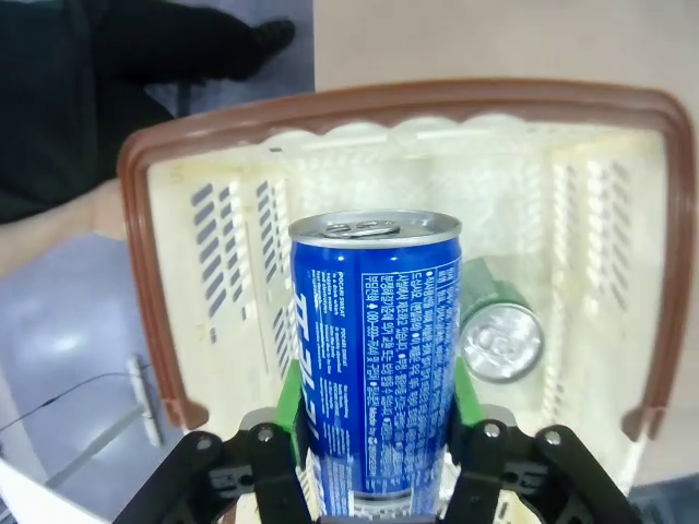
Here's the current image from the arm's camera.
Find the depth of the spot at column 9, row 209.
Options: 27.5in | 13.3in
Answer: 13.3in
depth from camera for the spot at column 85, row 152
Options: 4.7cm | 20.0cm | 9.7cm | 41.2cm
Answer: 41.2cm
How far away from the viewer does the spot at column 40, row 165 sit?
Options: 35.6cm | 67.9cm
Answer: 35.6cm
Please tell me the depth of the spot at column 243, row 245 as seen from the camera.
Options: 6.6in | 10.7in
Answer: 10.7in
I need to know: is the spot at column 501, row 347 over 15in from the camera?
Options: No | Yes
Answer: No
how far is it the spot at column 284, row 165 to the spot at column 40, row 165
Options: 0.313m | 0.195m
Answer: 0.313m
